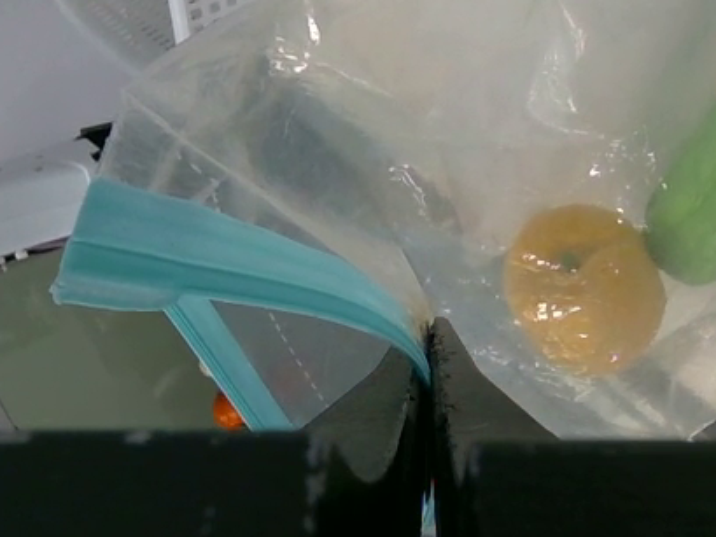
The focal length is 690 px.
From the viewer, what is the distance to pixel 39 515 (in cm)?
3.8

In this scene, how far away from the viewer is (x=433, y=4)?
321mm

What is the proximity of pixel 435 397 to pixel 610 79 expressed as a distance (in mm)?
230

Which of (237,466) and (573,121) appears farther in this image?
(573,121)

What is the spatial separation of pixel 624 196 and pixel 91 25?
0.481 metres

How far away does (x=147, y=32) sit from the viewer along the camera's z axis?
1.847 ft

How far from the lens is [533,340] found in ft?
0.934

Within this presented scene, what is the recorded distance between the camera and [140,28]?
22.51 inches

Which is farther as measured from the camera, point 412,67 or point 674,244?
point 412,67

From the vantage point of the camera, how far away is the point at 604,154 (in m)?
0.292

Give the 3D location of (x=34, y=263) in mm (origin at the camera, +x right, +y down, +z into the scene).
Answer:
(-367, -8, 829)

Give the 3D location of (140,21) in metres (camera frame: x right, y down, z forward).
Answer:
(-0.178, -0.205, 0.583)

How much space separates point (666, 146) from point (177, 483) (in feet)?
0.912

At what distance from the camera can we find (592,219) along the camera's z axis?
0.935 feet

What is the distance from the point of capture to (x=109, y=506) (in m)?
0.037

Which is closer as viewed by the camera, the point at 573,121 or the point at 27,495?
the point at 27,495

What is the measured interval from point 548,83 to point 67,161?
355 millimetres

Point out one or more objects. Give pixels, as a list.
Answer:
- zipper (238,268)
